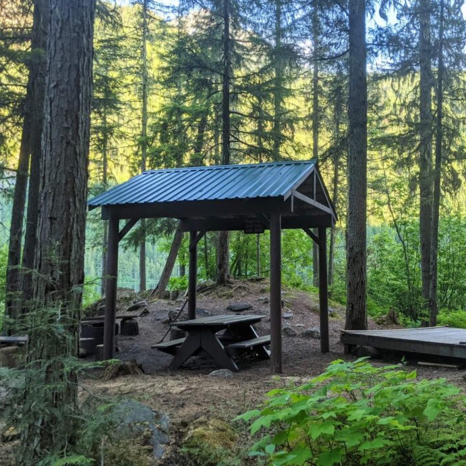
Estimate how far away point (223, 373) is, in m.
7.133
